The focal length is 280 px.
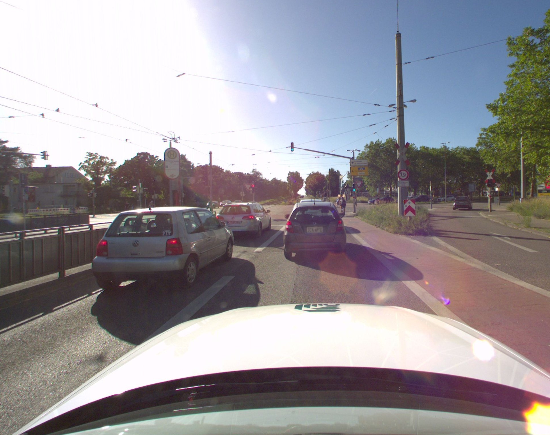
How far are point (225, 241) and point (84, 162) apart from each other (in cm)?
7409

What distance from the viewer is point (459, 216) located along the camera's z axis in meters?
20.3

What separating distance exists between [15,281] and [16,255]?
417 mm

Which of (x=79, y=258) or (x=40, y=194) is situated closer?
(x=79, y=258)

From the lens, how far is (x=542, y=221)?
44.3 feet

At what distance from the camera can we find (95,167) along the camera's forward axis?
67453 mm

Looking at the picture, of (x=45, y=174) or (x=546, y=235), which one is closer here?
(x=546, y=235)

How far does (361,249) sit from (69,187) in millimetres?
82673

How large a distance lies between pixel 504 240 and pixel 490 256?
3663 millimetres

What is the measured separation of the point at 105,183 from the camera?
223 feet

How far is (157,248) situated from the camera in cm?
508

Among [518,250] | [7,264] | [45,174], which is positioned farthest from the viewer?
[45,174]

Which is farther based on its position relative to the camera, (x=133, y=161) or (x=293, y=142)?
(x=133, y=161)

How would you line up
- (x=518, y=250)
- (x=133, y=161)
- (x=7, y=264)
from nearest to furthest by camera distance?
1. (x=7, y=264)
2. (x=518, y=250)
3. (x=133, y=161)

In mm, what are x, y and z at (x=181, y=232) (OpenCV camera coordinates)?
(-1609, 247, 5244)

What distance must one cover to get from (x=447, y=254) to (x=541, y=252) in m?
2.82

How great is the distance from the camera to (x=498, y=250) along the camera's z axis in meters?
7.41

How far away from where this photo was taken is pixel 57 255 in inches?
242

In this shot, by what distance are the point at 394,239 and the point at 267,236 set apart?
5183 millimetres

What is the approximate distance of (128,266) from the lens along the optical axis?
5.04m

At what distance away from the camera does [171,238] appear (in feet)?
16.7

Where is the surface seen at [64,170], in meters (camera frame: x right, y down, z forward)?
(-58.44, -13.54, 87.15)

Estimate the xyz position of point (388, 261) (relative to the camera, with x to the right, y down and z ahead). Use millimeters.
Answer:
(2849, 1075, 6673)
